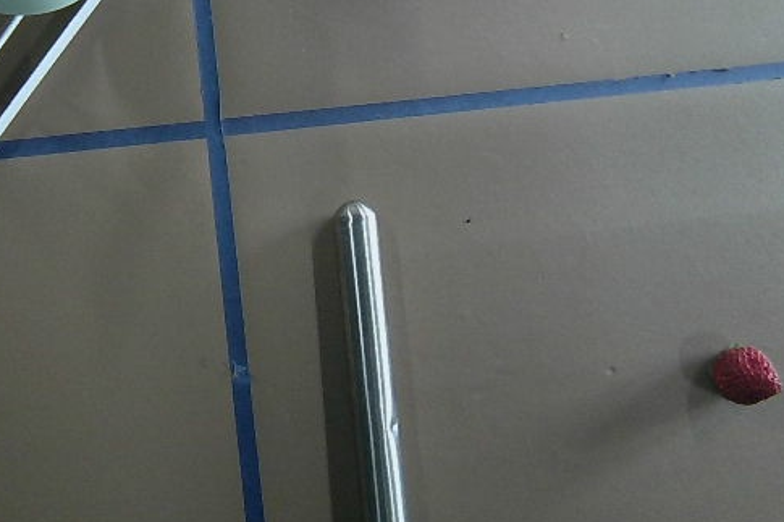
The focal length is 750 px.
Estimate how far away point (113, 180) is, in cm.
41.0
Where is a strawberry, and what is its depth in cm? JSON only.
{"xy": [747, 380], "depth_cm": 39.6}
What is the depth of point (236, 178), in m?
0.415
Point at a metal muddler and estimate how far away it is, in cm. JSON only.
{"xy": [383, 501], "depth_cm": 38.7}
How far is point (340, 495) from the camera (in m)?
0.402
